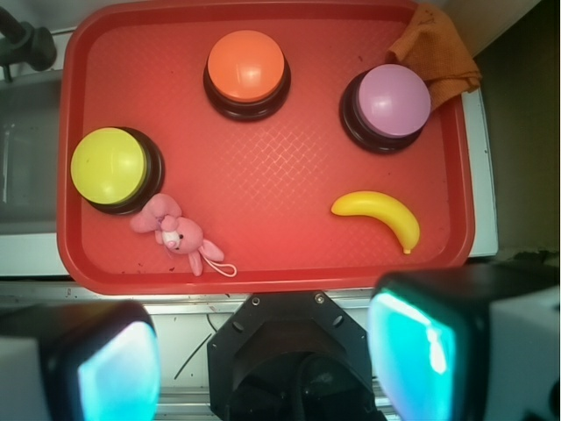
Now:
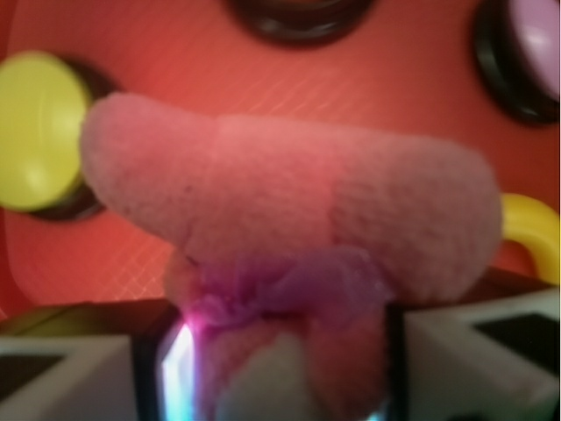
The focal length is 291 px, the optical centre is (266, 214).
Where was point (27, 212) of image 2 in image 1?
[97, 212]
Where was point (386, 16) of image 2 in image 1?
[295, 102]
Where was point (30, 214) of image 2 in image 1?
[98, 213]
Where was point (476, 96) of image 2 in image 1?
[348, 142]
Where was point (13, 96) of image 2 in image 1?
[96, 148]
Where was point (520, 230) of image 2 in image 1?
[374, 212]
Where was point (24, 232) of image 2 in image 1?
[87, 228]
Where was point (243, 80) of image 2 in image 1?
[218, 139]
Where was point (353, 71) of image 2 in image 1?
[278, 133]
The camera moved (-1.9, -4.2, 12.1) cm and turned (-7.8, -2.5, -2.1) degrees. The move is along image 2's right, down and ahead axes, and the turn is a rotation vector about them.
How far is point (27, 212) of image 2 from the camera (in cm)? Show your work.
Same point in image 1: (97, 212)
Lens distortion: too large to triangulate
Estimated depth: about 14.2 cm
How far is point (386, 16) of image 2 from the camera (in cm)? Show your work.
Same point in image 1: (295, 102)
Lens distortion: too large to triangulate
Estimated depth: about 14.7 cm
